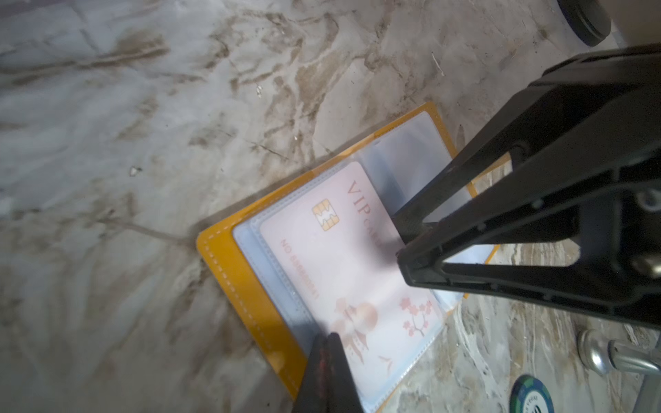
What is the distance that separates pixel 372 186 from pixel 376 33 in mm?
111

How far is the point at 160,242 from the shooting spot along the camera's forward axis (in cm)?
8.8

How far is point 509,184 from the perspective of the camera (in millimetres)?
72

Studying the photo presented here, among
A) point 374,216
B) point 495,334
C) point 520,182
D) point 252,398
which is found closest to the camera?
point 520,182

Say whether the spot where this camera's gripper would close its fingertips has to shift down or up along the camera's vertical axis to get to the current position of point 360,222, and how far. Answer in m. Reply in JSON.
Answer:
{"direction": "up", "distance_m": 0.048}

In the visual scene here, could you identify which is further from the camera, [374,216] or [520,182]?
[374,216]

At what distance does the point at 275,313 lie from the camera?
0.302 ft

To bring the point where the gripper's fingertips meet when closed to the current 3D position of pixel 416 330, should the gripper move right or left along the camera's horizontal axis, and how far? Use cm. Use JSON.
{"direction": "right", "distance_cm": 4.4}

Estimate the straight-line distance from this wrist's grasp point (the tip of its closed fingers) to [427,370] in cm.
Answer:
6.6

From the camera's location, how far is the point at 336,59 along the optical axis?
13.9cm

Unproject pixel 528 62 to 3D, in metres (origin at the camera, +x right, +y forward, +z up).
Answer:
(0.209, 0.241, 0.149)

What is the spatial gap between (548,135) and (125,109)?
167 millimetres

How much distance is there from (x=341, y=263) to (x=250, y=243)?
0.039 meters

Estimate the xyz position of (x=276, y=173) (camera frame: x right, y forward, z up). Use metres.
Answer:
(-0.024, 0.111, 0.019)

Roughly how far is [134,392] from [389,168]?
13.3 centimetres

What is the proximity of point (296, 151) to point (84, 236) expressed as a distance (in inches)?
3.38

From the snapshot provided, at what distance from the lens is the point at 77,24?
9.1 centimetres

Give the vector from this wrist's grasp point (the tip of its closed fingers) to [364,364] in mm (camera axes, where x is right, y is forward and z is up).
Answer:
(17, 6, -8)

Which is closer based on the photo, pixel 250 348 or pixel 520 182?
pixel 520 182

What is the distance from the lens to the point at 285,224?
9.6 cm

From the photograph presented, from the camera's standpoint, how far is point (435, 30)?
0.612 feet

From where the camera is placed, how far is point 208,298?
90 mm

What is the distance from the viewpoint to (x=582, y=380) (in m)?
0.175

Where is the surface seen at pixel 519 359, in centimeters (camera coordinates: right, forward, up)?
(12.7, 15.2, -8.6)

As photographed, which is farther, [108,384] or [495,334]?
[495,334]

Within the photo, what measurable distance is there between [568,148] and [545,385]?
0.175 m

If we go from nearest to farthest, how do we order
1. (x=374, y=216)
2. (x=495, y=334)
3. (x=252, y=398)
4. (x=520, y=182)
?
1. (x=520, y=182)
2. (x=252, y=398)
3. (x=374, y=216)
4. (x=495, y=334)
